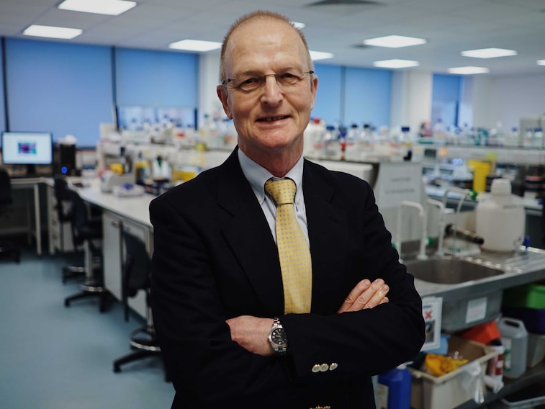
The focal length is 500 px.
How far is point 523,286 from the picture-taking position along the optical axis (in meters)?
2.34

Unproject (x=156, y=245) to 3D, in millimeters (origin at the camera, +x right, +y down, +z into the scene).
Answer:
(-243, 87, 1061)

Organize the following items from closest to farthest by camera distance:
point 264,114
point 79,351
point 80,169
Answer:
point 264,114 → point 79,351 → point 80,169

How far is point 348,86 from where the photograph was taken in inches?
417

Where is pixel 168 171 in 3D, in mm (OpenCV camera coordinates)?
(-965, -310, 4681)

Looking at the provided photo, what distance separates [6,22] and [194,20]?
2239 mm

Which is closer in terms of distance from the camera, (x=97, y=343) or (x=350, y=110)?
(x=97, y=343)

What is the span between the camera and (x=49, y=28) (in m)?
6.38

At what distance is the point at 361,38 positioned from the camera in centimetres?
705

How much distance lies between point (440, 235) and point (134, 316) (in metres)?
2.53

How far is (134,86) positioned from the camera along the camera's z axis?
8241 millimetres

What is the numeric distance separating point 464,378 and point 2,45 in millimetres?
7432

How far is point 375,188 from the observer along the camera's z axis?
2300mm

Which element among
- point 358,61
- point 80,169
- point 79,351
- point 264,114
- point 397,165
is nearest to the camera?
point 264,114

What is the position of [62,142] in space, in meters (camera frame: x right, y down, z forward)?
(-2.50, -0.74, 6.06)

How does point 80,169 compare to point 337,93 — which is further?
point 337,93

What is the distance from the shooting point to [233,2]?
5.06 meters

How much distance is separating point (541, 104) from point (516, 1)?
7.27 metres

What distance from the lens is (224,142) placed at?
4.04m

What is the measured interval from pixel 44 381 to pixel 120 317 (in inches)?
40.1

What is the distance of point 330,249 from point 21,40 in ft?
24.8

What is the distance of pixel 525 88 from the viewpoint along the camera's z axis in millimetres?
11374

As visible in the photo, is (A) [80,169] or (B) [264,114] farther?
(A) [80,169]
